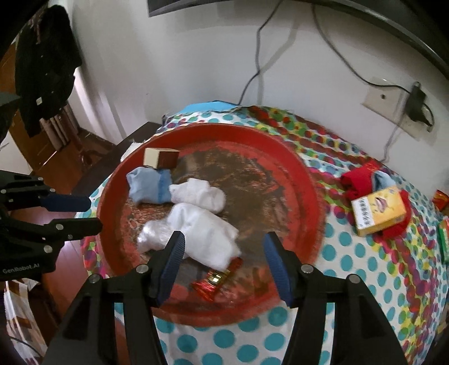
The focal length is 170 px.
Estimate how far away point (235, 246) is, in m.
0.166
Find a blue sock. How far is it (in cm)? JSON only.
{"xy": [149, 185], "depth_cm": 23.6}
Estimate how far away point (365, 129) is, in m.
0.285
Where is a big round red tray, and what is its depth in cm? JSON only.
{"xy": [309, 180], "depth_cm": 23.4}
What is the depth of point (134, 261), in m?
0.199
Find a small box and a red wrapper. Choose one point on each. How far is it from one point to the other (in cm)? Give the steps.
Small box: pixel (160, 157), depth ~ 25.1 cm
Red wrapper: pixel (219, 278), depth ~ 17.2 cm
Gap in the image plane ~ 17.3 cm
Depth gap = 25.1 - 17.2 = 7.9 cm
Distance = sqrt(gap in the image plane**2 + depth gap**2) = sqrt(17.3**2 + 7.9**2) = 19.0 cm
